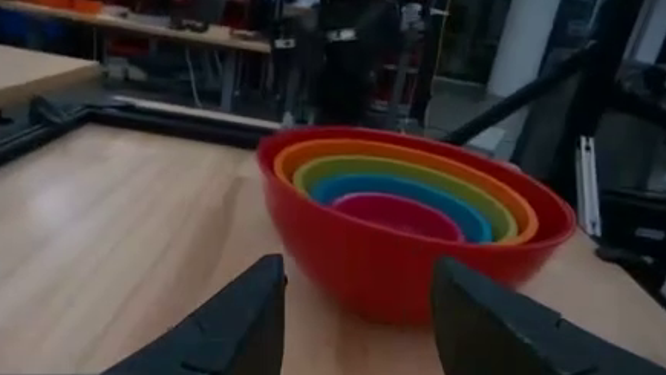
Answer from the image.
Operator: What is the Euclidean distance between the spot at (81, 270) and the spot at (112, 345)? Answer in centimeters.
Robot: 9.5
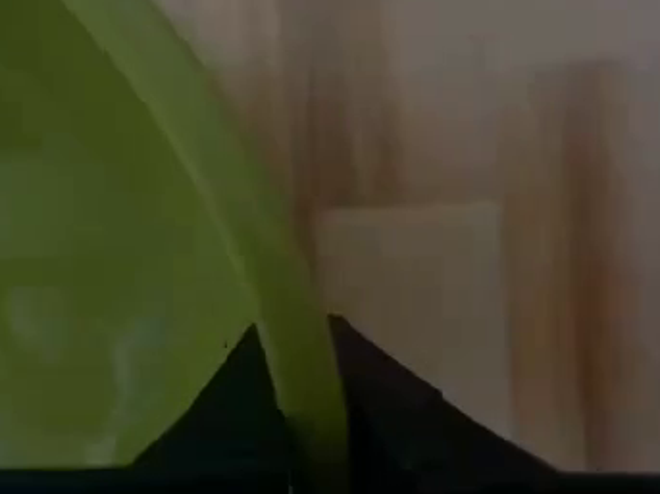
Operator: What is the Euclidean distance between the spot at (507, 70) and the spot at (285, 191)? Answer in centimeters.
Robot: 5.5
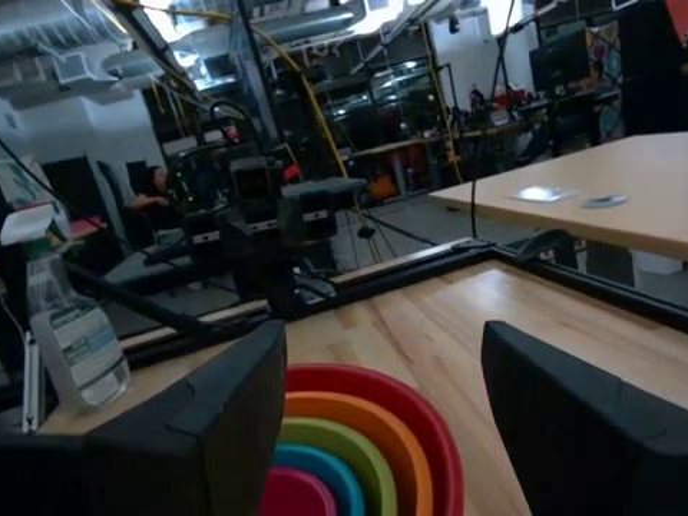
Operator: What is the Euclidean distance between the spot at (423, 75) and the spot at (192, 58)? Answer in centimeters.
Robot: 214.7
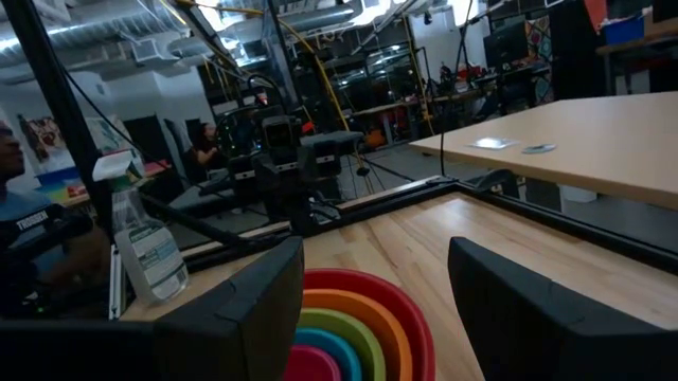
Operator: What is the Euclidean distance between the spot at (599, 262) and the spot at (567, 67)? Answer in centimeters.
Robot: 345.2
